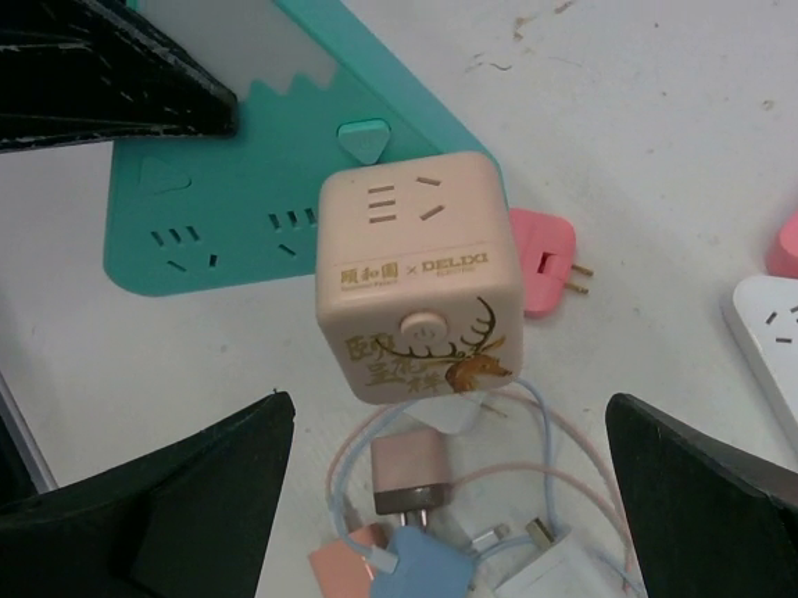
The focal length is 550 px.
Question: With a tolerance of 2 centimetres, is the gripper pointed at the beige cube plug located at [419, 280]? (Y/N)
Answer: N

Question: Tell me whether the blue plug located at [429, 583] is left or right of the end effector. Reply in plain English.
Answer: To reach the blue plug located at [429, 583], the hand has to go left.

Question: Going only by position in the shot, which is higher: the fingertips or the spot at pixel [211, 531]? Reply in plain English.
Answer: The fingertips are higher in the shot.

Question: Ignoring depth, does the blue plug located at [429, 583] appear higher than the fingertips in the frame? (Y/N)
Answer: N.

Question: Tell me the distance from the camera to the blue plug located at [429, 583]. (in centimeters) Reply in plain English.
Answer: In this image, the depth of the blue plug located at [429, 583] is roughly 28.6 centimetres.

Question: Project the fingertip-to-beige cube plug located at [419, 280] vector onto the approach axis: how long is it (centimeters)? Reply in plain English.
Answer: The beige cube plug located at [419, 280] lies ahead of the gripper tips, along the gripper axis, by 1.8 centimetres.

